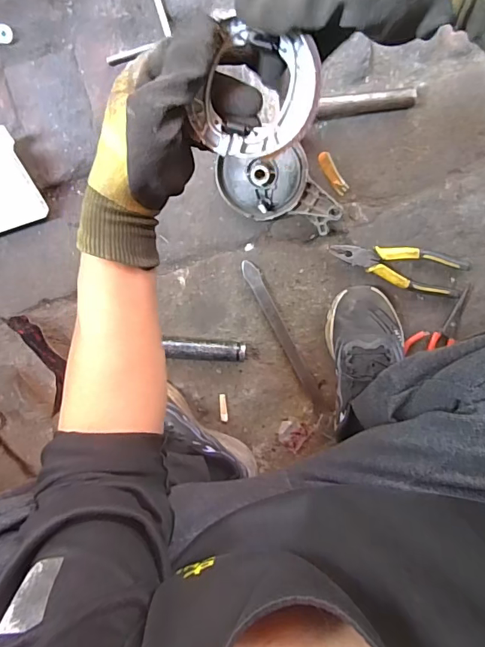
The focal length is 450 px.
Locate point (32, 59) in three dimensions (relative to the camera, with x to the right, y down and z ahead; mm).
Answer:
(-286, -362, 594)

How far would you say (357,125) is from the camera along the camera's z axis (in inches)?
24.78

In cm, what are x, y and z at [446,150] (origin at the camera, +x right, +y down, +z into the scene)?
(29.5, -25.0, 62.7)

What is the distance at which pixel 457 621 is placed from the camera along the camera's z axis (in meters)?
0.204

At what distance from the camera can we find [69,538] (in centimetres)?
30.3

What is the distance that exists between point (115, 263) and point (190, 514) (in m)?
0.253

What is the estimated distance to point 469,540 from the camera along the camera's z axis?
0.247 m

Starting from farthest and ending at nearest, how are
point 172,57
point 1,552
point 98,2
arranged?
point 98,2 > point 1,552 > point 172,57

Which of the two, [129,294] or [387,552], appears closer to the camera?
[387,552]

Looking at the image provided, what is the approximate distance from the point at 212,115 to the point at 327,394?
47.3cm

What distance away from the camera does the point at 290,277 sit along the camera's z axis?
2.171 ft

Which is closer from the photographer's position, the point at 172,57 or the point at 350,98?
the point at 172,57

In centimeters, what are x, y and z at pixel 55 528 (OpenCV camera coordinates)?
(-12.2, 13.3, 30.3)

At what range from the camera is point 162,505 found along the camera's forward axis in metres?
0.356

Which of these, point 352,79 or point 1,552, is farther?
point 352,79

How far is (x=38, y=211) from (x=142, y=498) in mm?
452

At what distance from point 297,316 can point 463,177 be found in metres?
0.313

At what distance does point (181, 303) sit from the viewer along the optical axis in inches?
26.32

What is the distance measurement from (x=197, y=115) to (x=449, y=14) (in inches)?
7.07

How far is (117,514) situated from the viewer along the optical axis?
1.037 ft

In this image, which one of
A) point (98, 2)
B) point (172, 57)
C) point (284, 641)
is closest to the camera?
point (284, 641)

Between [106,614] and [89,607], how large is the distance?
11 mm

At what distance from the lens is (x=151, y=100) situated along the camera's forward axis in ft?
0.958
